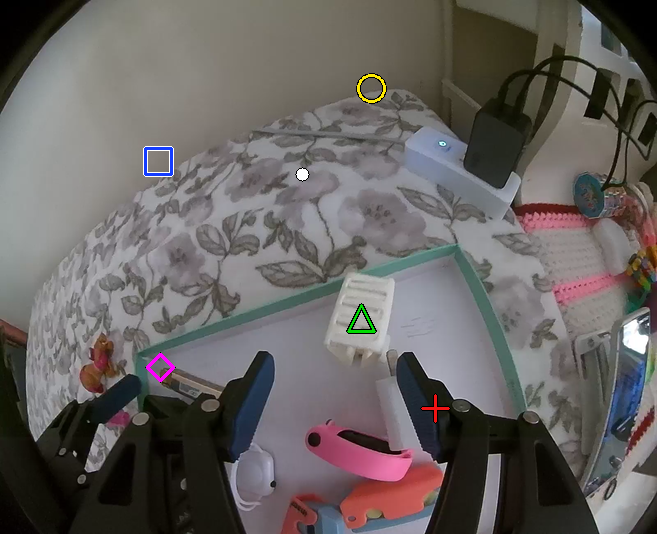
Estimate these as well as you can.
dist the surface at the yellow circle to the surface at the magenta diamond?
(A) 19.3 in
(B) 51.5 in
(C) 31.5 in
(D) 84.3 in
(A)
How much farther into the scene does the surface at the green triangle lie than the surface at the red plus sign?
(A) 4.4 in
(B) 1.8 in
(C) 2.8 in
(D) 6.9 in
(C)
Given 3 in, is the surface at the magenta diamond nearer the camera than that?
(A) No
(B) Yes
(A)
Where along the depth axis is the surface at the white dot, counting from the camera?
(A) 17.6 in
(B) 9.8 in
(B)
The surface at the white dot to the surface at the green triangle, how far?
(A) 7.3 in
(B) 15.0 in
(A)
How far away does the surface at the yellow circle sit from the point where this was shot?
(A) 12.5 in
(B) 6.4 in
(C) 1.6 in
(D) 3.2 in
(A)
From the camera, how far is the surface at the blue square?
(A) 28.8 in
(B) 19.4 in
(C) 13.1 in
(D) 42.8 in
(C)
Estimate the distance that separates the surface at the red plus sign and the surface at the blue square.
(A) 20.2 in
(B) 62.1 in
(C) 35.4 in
(A)
